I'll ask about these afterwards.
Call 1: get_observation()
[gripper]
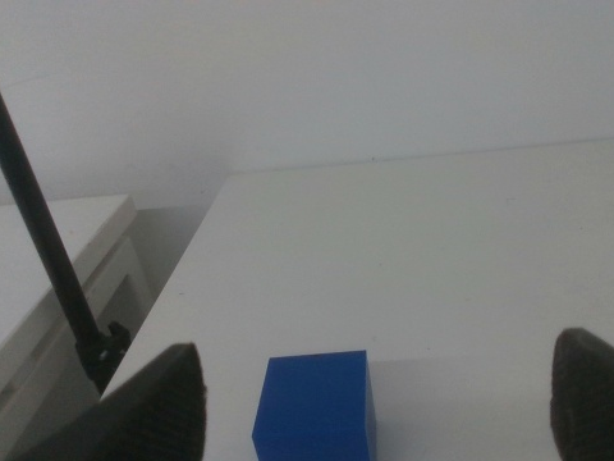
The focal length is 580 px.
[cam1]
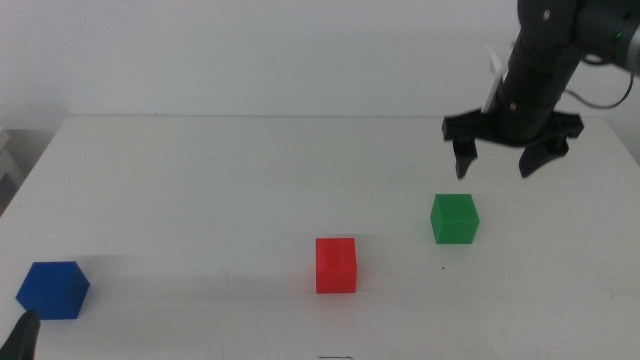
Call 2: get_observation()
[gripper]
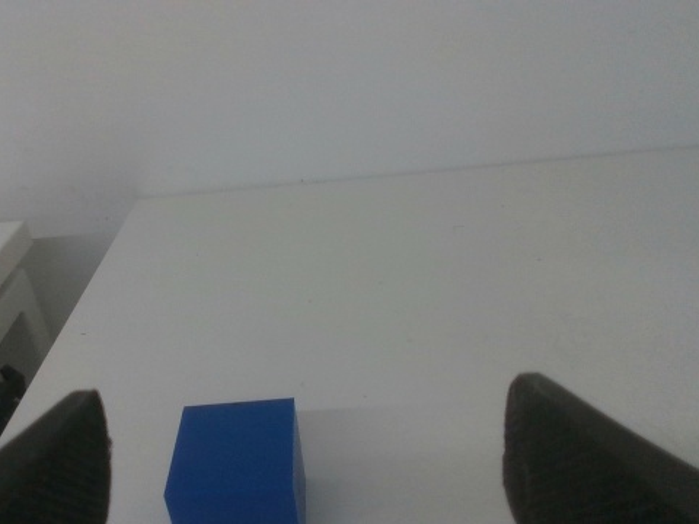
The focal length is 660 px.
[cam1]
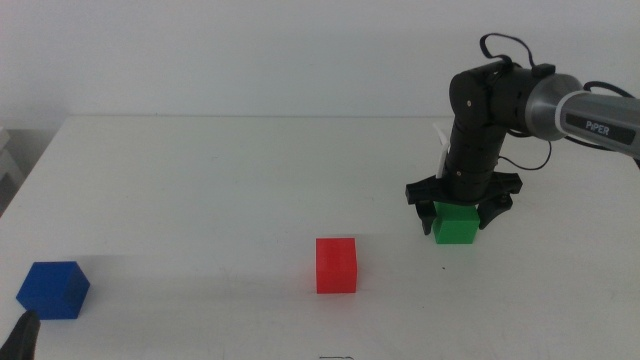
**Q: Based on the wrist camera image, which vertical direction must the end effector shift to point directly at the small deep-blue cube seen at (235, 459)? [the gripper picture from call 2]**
down

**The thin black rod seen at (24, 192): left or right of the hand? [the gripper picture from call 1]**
left

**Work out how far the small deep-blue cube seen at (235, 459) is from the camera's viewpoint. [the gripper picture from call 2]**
0.269 m

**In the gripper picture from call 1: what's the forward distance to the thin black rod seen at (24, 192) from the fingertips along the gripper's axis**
0.313 m

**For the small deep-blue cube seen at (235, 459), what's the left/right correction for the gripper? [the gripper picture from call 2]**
left 0.026 m

